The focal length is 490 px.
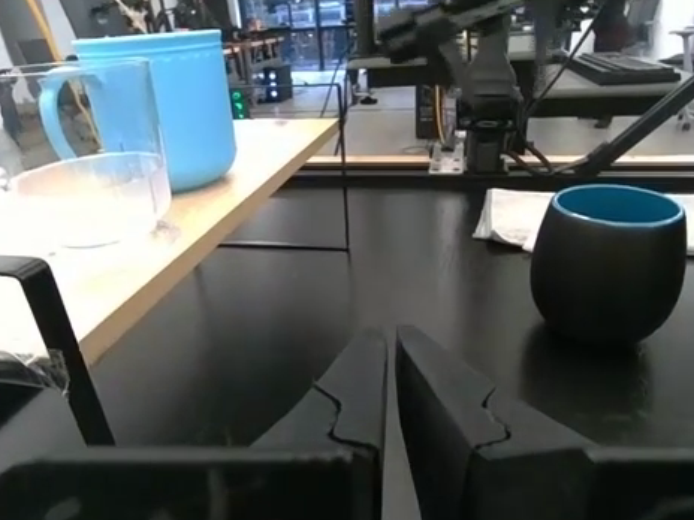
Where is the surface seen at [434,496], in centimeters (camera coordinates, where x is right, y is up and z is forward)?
(1.4, -3.8, 7.7)

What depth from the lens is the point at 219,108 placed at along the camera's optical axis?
0.311m

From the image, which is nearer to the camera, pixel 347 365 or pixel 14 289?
pixel 347 365

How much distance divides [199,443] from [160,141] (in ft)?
0.673

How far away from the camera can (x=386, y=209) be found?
0.671 metres

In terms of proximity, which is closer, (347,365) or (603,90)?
(347,365)

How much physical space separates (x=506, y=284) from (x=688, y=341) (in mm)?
154

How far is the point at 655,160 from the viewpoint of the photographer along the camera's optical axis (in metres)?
0.751

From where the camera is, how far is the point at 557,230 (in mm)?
349

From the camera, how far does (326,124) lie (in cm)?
49.9

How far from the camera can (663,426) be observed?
30.6 centimetres

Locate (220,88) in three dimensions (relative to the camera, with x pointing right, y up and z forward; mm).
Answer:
(-81, 110, 310)

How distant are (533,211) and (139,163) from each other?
1.666 ft

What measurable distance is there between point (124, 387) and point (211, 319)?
0.336 ft

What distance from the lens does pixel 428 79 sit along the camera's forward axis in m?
1.171

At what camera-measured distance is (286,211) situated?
693mm

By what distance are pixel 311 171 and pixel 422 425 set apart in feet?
2.527

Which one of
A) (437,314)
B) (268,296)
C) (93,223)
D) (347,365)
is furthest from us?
(268,296)

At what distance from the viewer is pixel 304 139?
44.2 centimetres

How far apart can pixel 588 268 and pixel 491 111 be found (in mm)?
418

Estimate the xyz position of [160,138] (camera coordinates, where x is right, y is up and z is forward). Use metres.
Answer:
(-0.087, 0.057, 0.226)

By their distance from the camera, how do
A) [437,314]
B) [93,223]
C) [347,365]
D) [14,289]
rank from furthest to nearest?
[437,314], [93,223], [14,289], [347,365]

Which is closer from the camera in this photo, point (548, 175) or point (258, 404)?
point (258, 404)
